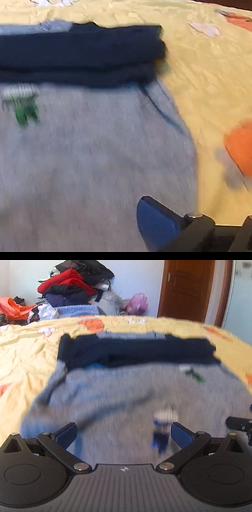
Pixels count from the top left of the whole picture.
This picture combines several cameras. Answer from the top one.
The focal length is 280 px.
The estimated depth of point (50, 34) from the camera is 32.8 cm.
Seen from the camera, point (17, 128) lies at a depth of 20.6 cm.
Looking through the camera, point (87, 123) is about 22.0 cm away.
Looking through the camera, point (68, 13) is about 44.8 cm away.
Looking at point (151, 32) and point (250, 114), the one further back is point (151, 32).
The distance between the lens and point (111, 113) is 23.4 cm.
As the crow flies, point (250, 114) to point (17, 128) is 21.6 cm.
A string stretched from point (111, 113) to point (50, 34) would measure 16.0 cm.
